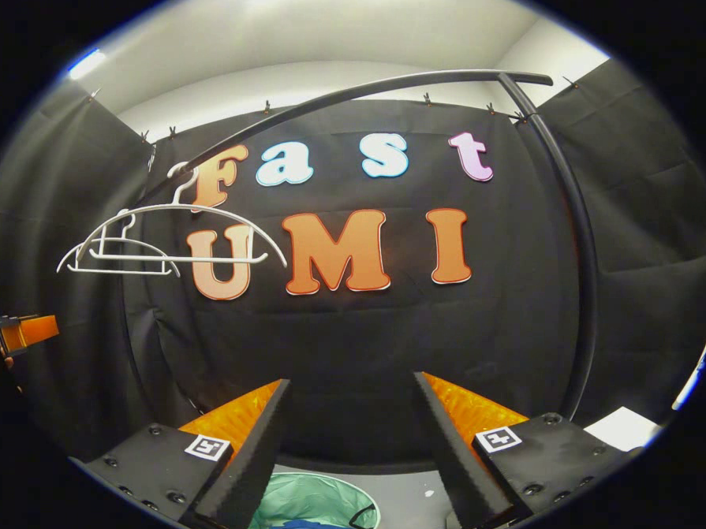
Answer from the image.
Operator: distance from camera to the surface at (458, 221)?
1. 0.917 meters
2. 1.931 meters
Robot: 1. 0.917 meters
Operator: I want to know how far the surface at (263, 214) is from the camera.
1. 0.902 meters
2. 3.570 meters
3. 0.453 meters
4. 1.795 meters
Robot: 1. 0.902 meters
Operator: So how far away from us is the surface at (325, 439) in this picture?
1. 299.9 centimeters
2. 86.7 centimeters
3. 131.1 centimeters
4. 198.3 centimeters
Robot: 2. 86.7 centimeters
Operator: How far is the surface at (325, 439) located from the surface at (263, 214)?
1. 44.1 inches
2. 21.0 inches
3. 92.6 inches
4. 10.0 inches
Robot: 1. 44.1 inches
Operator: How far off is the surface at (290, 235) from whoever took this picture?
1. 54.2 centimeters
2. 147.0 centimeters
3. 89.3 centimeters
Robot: 3. 89.3 centimeters
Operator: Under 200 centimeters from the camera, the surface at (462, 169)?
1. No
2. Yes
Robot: 2. Yes
